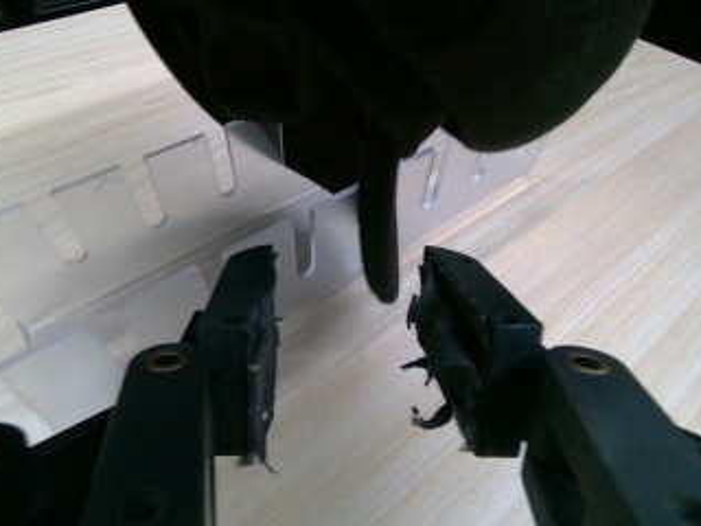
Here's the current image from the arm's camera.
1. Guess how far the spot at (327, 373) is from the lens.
21.5 cm
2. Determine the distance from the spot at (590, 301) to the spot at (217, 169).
20.2 cm
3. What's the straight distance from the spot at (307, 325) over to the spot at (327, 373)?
2.7 cm
